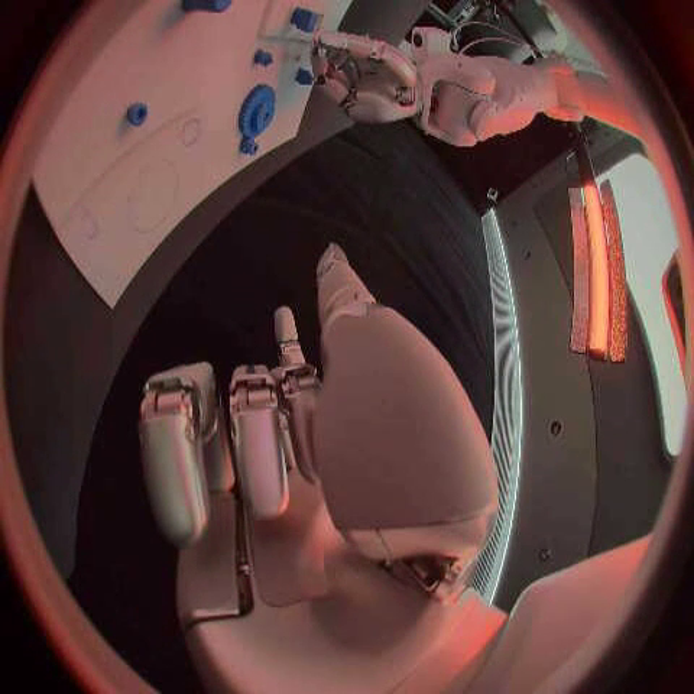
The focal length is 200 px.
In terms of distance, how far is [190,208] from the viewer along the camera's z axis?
18.3cm

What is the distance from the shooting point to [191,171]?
5.80 inches

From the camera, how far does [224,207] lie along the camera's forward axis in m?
0.275

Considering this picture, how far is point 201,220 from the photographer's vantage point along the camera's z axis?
23.3 cm

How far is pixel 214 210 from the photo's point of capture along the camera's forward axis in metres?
0.252

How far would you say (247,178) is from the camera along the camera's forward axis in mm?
286

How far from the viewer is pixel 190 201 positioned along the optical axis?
17.5 centimetres

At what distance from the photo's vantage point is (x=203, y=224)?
24.3cm

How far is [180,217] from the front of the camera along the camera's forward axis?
17.3 centimetres
